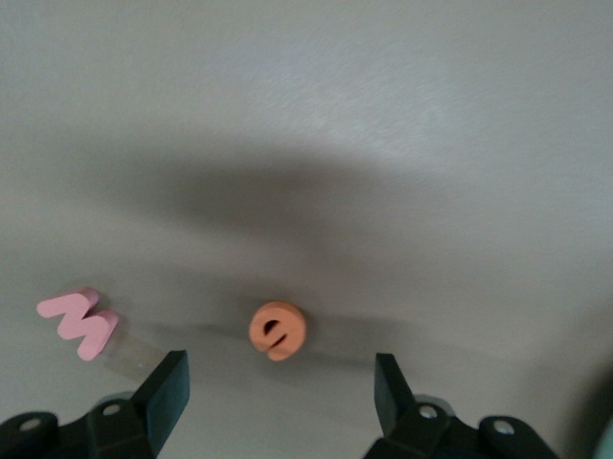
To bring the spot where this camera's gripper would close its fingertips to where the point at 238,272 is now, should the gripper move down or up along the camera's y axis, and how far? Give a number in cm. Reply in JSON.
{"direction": "up", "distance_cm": 4.0}

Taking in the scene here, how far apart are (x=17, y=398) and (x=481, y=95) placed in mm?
270

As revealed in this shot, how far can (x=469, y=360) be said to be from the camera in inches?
7.19

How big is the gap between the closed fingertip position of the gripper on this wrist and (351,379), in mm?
42

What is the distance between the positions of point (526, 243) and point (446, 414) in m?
0.10

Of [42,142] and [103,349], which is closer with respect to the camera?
[42,142]

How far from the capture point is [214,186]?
167 mm

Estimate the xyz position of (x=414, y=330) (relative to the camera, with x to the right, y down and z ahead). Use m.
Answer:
(0.051, 0.048, 0.180)

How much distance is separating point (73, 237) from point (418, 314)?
0.551 ft

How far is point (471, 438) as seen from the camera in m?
0.10

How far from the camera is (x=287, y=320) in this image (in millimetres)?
173

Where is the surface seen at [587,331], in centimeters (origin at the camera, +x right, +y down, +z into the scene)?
(13.5, 4.9, 17.8)

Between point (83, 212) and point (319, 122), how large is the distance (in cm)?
11.6

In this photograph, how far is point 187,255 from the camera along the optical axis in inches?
6.86

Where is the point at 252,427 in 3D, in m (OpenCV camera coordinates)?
(-0.030, 0.104, 0.193)

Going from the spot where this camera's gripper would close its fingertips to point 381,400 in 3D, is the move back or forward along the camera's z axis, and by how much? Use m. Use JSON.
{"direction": "back", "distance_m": 0.028}

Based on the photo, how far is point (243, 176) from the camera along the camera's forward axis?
0.17 meters

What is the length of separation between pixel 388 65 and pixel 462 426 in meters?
0.14

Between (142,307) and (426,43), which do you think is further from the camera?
(142,307)

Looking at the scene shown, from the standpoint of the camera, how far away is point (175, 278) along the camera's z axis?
177 millimetres

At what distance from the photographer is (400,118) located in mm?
160

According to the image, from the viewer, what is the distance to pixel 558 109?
0.16m

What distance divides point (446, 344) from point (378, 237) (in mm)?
65

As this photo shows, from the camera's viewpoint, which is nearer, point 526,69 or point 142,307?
point 526,69

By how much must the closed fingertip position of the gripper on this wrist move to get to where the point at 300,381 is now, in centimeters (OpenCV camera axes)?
(0.6, 1.6, 2.3)
